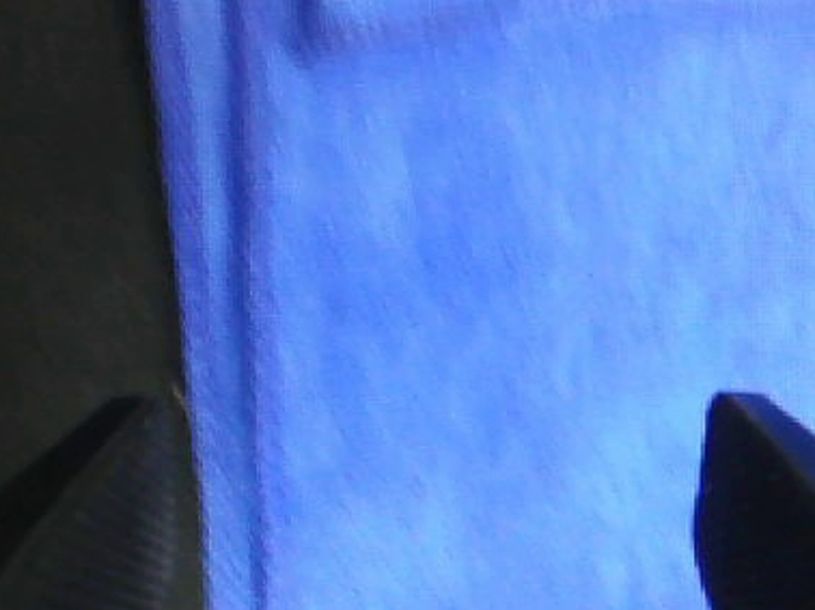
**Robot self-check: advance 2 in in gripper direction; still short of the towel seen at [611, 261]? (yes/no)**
yes

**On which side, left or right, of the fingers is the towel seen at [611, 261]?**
right

